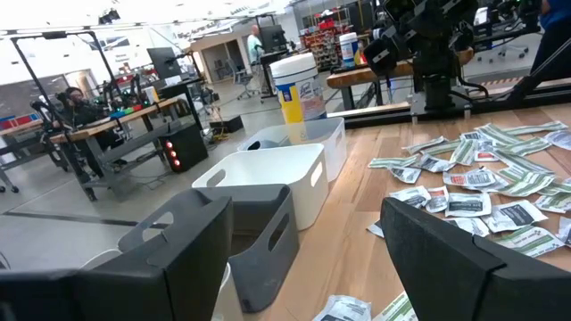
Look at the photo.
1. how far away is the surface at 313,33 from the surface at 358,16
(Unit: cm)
About 88 centimetres
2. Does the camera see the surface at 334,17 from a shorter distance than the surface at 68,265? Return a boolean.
False
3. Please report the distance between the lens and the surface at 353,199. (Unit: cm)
About 46 centimetres
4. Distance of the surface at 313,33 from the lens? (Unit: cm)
About 521 centimetres
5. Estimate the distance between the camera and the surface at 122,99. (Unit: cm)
About 333 centimetres
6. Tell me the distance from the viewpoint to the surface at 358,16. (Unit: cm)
About 463 centimetres
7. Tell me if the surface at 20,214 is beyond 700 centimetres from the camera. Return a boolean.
False
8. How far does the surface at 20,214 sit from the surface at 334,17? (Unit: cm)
About 551 centimetres
